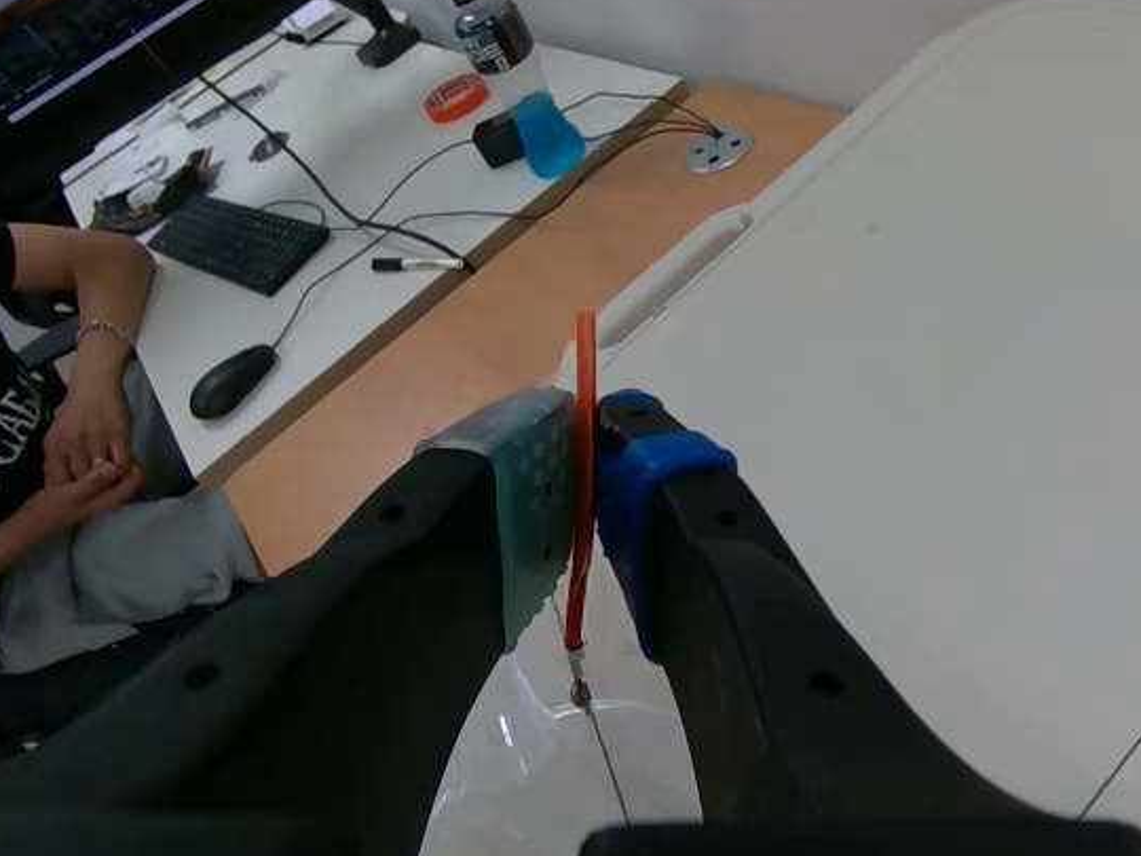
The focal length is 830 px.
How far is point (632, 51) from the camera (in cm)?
104.9
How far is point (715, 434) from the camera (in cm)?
34.1
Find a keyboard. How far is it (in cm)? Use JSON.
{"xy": [229, 246], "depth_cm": 110.2}
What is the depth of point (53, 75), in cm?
103.5
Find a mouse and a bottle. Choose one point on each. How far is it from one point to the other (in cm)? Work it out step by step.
Mouse: at (229, 381), depth ≈ 86.8 cm
Bottle: at (497, 43), depth ≈ 82.7 cm
Difference in the image plane ≈ 44.8 cm
Depth difference = 86.8 - 82.7 = 4.1 cm
Distance = √(difference in the image plane² + depth difference²) = √(44.8² + 4.1²) = 45.0 cm
